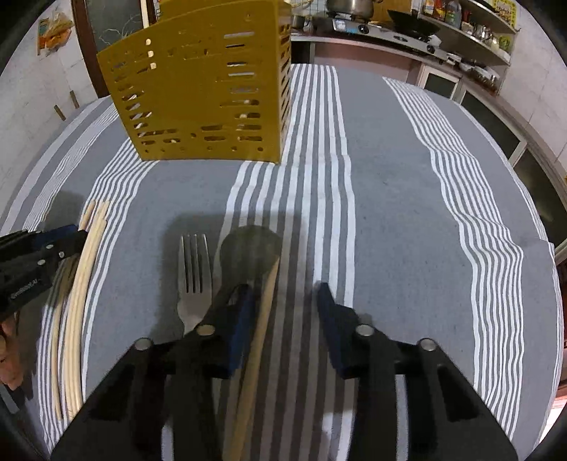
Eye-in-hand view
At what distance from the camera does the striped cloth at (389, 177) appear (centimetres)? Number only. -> 16.5
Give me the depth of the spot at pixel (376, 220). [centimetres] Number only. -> 14.4
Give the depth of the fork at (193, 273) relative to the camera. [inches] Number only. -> 5.0
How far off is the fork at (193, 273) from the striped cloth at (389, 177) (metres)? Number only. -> 0.166
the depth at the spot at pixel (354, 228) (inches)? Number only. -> 5.5
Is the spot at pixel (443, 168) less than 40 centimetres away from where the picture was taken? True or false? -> true
